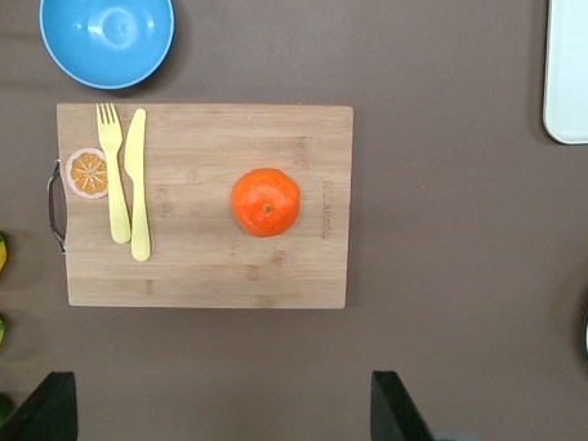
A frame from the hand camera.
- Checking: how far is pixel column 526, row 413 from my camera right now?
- 66.9 cm
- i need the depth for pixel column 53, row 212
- 56.4 cm
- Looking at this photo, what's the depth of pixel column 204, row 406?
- 63.5 cm
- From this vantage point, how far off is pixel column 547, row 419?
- 67.3 cm
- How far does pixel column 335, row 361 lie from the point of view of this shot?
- 63.4 cm
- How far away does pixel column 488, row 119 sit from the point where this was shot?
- 58.1 cm
